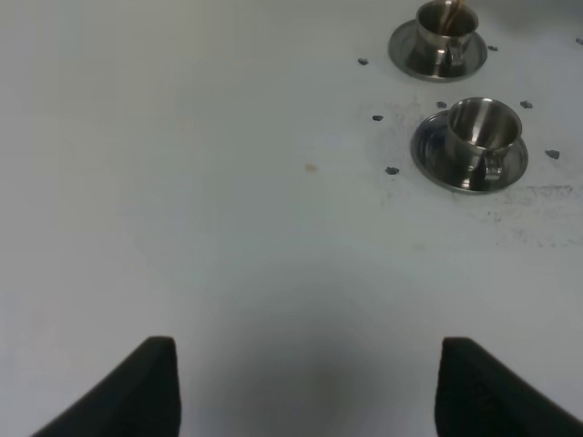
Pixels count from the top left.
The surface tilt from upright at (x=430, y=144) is 64°.
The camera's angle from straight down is 35°.
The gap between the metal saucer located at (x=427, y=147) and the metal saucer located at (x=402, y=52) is 2 inches.
